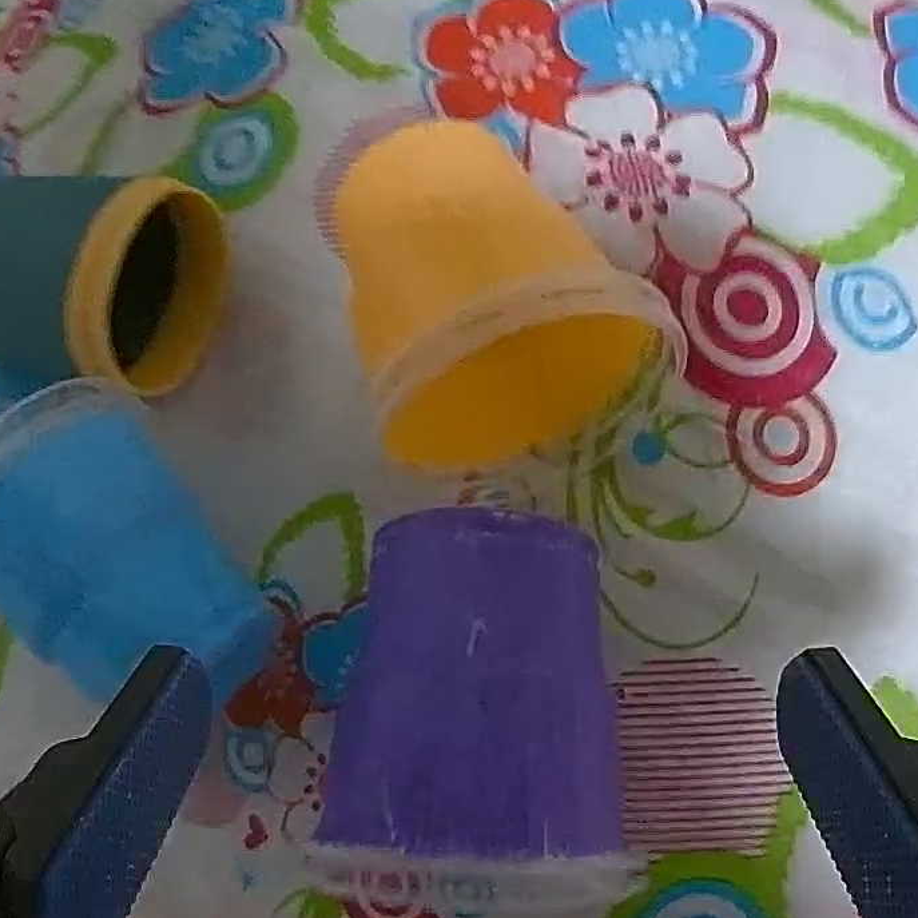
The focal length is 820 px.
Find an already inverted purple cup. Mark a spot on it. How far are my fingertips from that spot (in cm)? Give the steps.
Where the fingertips would meet: pixel (498, 665), depth ≈ 12.9 cm
Already inverted purple cup: pixel (473, 702), depth ≈ 15.0 cm
Ahead = object depth − fingertip depth = 15.0 − 12.9 = 2.1 cm
Right of the fingertips ≈ -0.5 cm
Down from the fingertips ≈ 1.3 cm
Straight-line distance = √(ahead² + right² + down²) = √(2.1² + (-0.5)² + 1.3²) = 2.5 cm
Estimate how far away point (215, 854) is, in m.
0.208
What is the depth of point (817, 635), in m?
0.193
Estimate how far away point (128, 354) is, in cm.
24.7
